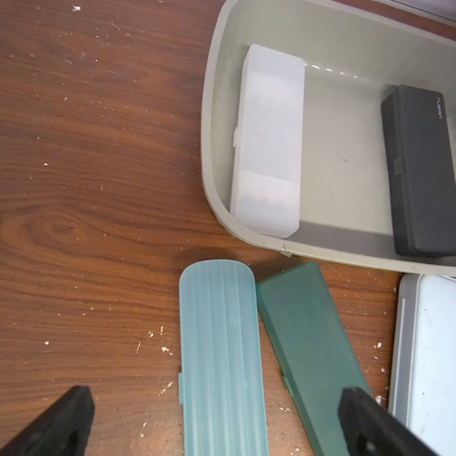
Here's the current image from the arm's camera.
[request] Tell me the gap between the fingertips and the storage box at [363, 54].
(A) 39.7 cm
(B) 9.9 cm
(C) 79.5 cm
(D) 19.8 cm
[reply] (A) 39.7 cm
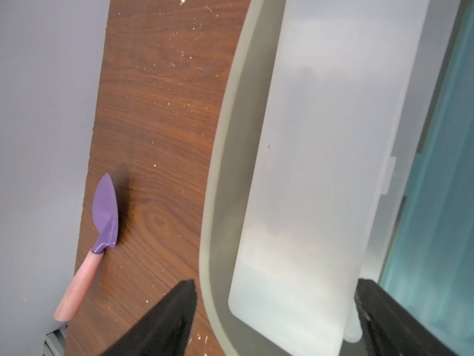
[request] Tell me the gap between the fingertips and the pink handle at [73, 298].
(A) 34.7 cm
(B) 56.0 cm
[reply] (A) 34.7 cm
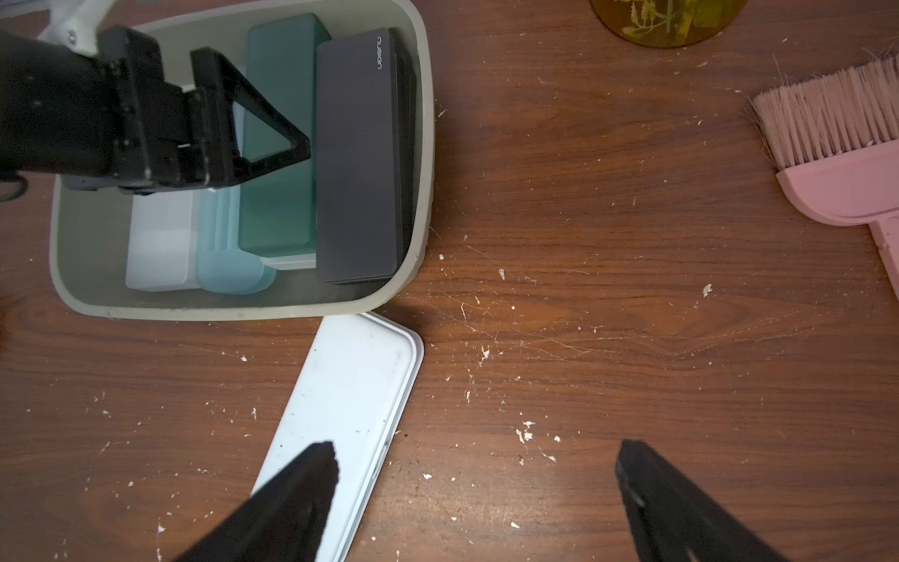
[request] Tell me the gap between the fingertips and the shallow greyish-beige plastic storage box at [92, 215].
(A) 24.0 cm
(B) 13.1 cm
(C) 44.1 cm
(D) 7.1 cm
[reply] (C) 44.1 cm
